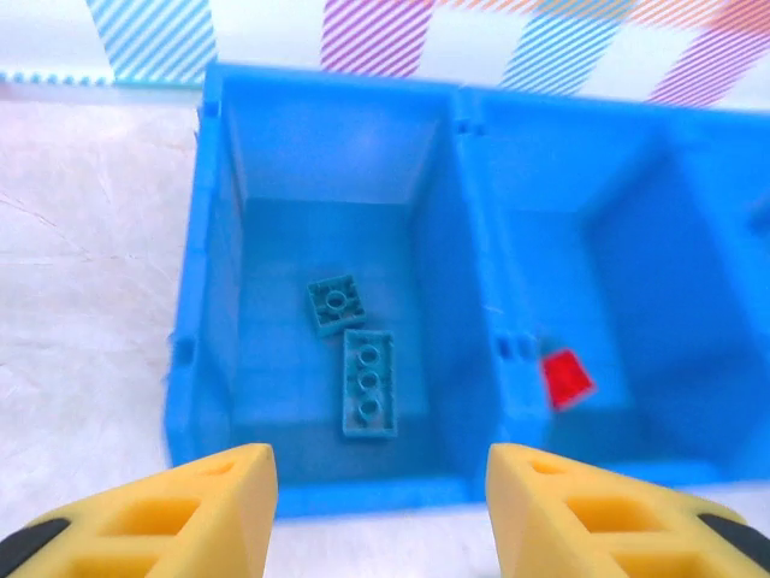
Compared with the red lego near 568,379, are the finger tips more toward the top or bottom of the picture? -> Bottom
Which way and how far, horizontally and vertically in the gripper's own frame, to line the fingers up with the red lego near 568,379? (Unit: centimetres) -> Right by 12.8 centimetres, then down by 12.0 centimetres
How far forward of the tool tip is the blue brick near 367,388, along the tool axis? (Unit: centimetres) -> 16.9 centimetres
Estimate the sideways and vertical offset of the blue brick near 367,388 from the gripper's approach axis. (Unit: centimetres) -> Left by 0.7 centimetres, then down by 11.1 centimetres
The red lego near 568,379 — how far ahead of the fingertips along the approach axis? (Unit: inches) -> 7.5 inches
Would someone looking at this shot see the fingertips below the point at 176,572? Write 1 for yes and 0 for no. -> 0
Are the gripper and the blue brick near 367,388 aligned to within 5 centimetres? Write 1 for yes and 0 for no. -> 0
